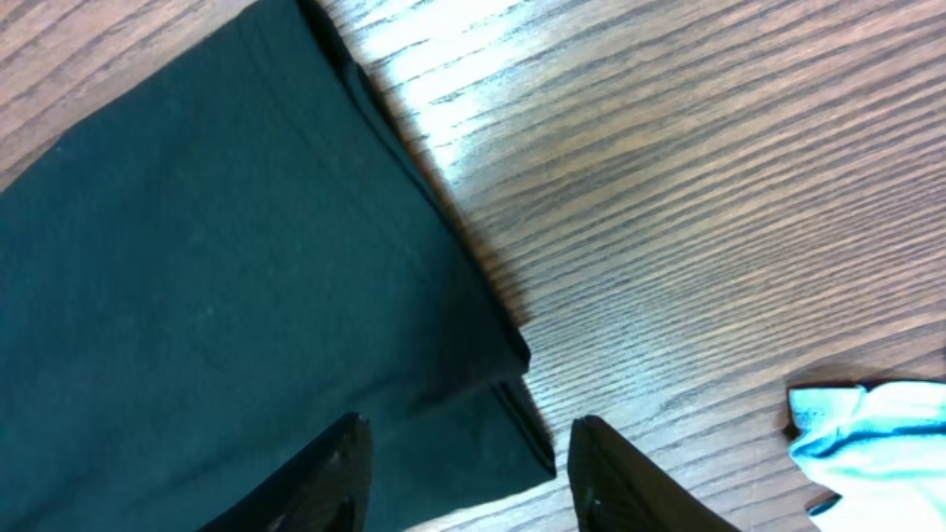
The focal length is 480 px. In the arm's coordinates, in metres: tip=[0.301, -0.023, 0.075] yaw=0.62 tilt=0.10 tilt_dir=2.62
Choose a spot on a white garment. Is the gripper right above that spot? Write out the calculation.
White garment: pixel (868, 449)
Going straight down, the gripper lands at: (479, 285)
Gap right in the image ≈ 0.142 m
Gap up in the image ≈ -0.054 m
Image right, in the arm's axes = (cos(yaw), sin(yaw)) = (cos(0.62), sin(0.62)) = (0.814, 0.581)
Image up, in the arm's axes = (-sin(yaw), cos(yaw)) = (-0.581, 0.814)
Move = gap right * image right + gap up * image up = 0.142 * (0.814, 0.581) + (-0.054) * (-0.581, 0.814) = (0.147, 0.039) m
New position = tip + move = (0.301, -0.023) + (0.147, 0.039) = (0.448, 0.016) m
Distance to move = sqrt(0.147^2 + 0.039^2) = 0.152 m
Lined up (within 0.02 m)? 0.152 >= 0.02, so no
